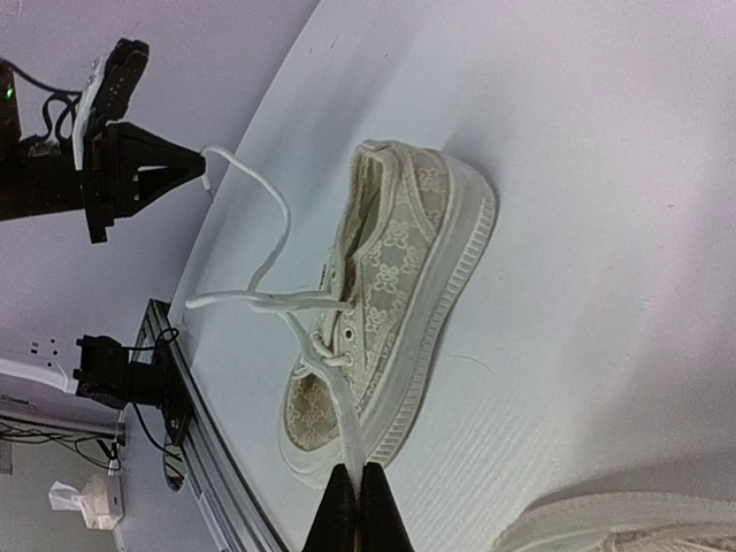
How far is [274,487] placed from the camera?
1.101ft

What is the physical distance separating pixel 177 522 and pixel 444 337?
0.476 meters

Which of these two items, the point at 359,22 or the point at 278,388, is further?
the point at 359,22

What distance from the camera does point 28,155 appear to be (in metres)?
0.216

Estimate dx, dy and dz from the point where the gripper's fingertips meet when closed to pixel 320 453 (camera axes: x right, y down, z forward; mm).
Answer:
(-27, 61, 140)

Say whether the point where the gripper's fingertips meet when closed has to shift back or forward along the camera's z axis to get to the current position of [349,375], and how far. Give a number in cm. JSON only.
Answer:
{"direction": "forward", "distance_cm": 14.3}

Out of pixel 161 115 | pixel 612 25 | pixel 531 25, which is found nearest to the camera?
pixel 612 25

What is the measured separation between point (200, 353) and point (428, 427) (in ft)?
1.254

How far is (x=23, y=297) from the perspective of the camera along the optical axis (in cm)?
51.5

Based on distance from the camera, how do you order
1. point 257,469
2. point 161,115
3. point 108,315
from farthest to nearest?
point 108,315, point 161,115, point 257,469

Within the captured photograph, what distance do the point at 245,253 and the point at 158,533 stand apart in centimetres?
47.5

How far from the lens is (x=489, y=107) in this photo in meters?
0.276

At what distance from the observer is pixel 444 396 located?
0.797 ft

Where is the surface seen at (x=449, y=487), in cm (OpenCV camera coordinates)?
(5.6, 13.2, 22.0)

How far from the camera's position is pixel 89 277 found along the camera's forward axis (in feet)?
1.903

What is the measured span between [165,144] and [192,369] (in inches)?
14.10

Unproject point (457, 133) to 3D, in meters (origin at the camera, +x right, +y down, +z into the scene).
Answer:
(0.077, -0.112, 0.293)

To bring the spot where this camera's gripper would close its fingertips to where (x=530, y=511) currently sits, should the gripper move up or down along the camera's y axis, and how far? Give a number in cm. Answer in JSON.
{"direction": "down", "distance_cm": 7.9}

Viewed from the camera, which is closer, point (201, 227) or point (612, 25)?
point (612, 25)

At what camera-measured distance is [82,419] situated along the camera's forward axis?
651 mm

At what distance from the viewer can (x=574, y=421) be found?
0.592 feet

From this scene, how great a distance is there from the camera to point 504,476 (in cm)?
19.8

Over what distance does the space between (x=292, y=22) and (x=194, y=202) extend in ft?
1.214

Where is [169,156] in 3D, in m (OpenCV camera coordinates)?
(-0.149, -0.094, 0.278)

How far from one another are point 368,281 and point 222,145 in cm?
52.1

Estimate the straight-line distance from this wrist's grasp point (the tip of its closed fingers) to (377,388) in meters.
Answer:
0.135

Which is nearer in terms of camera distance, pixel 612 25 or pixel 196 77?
pixel 612 25
